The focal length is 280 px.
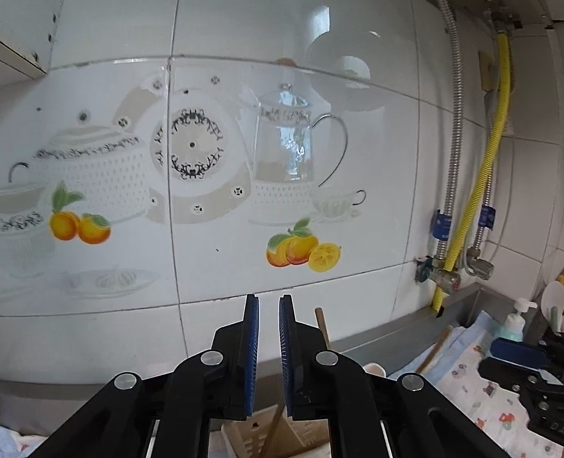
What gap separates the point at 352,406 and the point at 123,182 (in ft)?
0.812

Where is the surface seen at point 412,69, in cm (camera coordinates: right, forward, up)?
(19.1, 32.5, 23.0)

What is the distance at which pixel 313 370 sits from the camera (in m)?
0.076

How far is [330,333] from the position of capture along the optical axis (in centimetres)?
38.6

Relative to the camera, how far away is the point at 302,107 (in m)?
0.276

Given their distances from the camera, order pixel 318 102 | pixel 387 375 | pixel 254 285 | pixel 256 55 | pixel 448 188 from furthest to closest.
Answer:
pixel 387 375 > pixel 448 188 > pixel 254 285 > pixel 318 102 > pixel 256 55

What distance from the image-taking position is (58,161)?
19.0 centimetres

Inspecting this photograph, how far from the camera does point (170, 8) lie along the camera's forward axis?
0.191 meters

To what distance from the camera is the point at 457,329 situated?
53.2 cm

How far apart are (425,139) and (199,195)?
1.080 ft

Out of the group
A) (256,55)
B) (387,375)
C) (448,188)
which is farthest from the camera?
(387,375)

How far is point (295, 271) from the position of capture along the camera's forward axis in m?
0.328

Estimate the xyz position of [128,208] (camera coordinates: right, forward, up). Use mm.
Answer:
(-142, 232, 19)

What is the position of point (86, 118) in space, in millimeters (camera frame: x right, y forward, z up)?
(-174, 192, 101)

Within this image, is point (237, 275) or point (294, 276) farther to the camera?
point (294, 276)

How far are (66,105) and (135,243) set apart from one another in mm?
152

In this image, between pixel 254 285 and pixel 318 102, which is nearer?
pixel 318 102

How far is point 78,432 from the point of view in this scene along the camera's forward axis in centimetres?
4.0

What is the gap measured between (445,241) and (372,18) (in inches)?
13.49

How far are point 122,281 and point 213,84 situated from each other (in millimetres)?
212

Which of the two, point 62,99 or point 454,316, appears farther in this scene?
point 454,316

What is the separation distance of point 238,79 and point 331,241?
0.212 meters

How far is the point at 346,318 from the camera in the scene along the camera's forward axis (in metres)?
0.390
